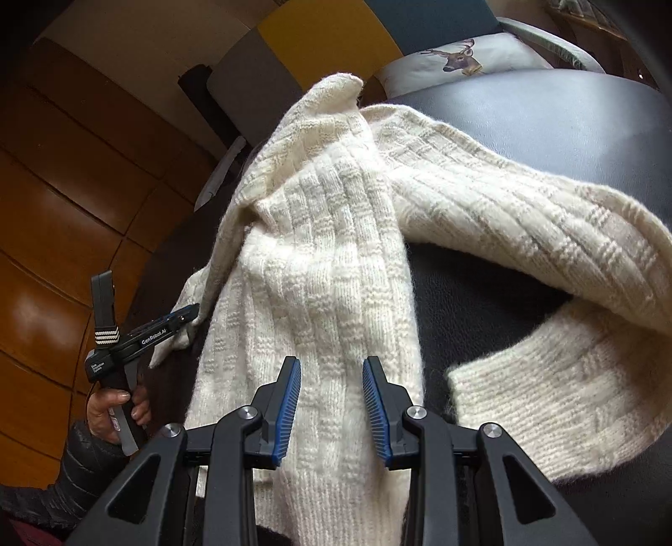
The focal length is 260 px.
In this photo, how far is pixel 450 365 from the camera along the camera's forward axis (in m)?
0.13

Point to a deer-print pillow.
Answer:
(461, 58)

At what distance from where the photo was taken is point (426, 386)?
13.0cm

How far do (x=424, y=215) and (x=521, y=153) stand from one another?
112 millimetres

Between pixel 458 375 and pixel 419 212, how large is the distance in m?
0.11

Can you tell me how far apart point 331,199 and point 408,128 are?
0.499ft

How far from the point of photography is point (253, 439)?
0.07 m

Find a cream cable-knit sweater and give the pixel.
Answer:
(318,253)

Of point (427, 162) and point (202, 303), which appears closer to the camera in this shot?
point (427, 162)

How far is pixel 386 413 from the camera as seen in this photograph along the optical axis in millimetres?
81

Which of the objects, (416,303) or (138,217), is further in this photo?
(138,217)

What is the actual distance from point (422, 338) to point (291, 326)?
3.03 inches

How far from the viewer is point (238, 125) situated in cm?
91.9

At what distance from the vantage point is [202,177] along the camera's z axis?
51.27 inches

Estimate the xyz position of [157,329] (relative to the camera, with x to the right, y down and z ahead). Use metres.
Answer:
(-0.192, 0.042, 0.237)

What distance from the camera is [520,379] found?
0.309 ft

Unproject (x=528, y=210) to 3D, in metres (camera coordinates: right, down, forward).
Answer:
(0.109, -0.045, 0.106)

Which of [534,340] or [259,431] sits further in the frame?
[534,340]

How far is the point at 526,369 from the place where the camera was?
0.309 ft
